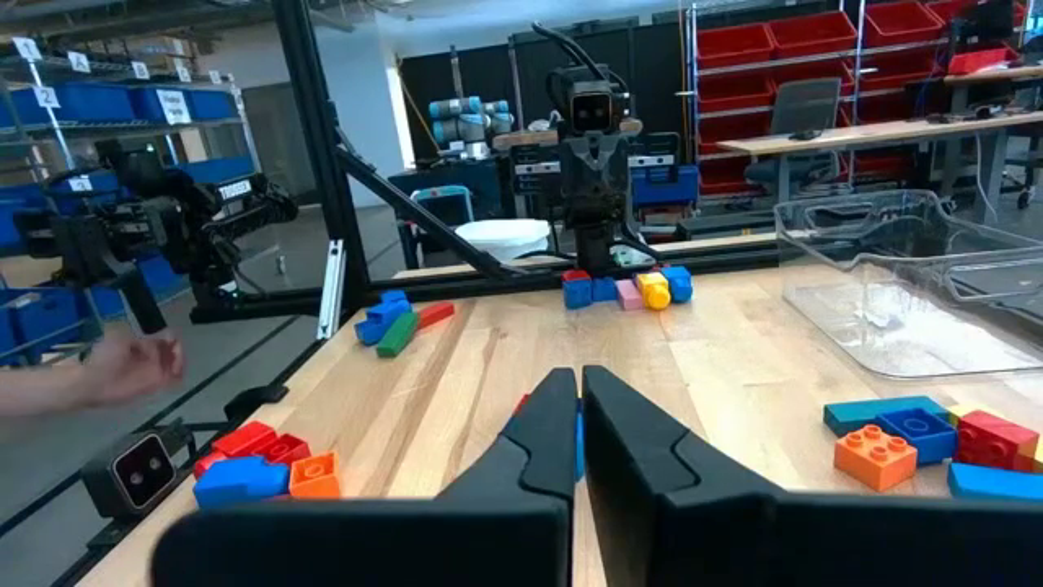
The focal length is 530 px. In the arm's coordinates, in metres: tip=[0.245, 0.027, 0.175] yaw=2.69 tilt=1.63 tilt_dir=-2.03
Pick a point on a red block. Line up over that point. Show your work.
Red block: at (240, 442)
Where the gripper would land: below the picture
Gap right in the picture ~ -0.268 m
Gap up in the picture ~ 0.272 m
Picture right, in the arm's axes = (cos(yaw), sin(yaw)) = (cos(2.69), sin(2.69)) = (-0.900, 0.436)
Picture up, in the arm's axes = (-sin(yaw), cos(yaw)) = (-0.436, -0.900)
Move = gap right * picture right + gap up * picture up = -0.268 * (-0.900, 0.436) + 0.272 * (-0.436, -0.900) = (0.123, -0.362) m
New position = tip + move = (0.245, 0.027) + (0.123, -0.362) = (0.368, -0.335) m
Distance to move = sqrt(0.123**2 + (-0.362)**2) = 0.382 m
Lined up before the move (within 0.02 m)? 0.382 >= 0.02, so no
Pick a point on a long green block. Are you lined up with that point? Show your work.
Long green block: at (844, 416)
Where the gripper would land: below the picture
Gap right in the picture ~ 0.193 m
Gap up in the picture ~ 0.234 m
Picture right, in the arm's axes = (cos(yaw), sin(yaw)) = (cos(2.69), sin(2.69)) = (-0.900, 0.436)
Picture up, in the arm's axes = (-sin(yaw), cos(yaw)) = (-0.436, -0.900)
Move = gap right * picture right + gap up * picture up = 0.193 * (-0.900, 0.436) + 0.234 * (-0.436, -0.900) = (-0.276, -0.126) m
New position = tip + move = (0.245, 0.027) + (-0.276, -0.126) = (-0.031, -0.099) m
Distance to move = sqrt((-0.276)**2 + (-0.126)**2) = 0.303 m
Lined up (within 0.02 m)? 0.303 >= 0.02, so no
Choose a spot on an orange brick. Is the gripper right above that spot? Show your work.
Orange brick: at (874, 455)
Where the gripper would land: below the picture
Gap right in the picture ~ 0.180 m
Gap up in the picture ~ 0.179 m
Picture right, in the arm's axes = (cos(yaw), sin(yaw)) = (cos(2.69), sin(2.69)) = (-0.900, 0.436)
Picture up, in the arm's axes = (-sin(yaw), cos(yaw)) = (-0.436, -0.900)
Move = gap right * picture right + gap up * picture up = 0.180 * (-0.900, 0.436) + 0.179 * (-0.436, -0.900) = (-0.240, -0.083) m
New position = tip + move = (0.245, 0.027) + (-0.240, -0.083) = (0.005, -0.056) m
Distance to move = sqrt((-0.240)**2 + (-0.083)**2) = 0.254 m
Lined up (within 0.02 m)? 0.254 >= 0.02, so no
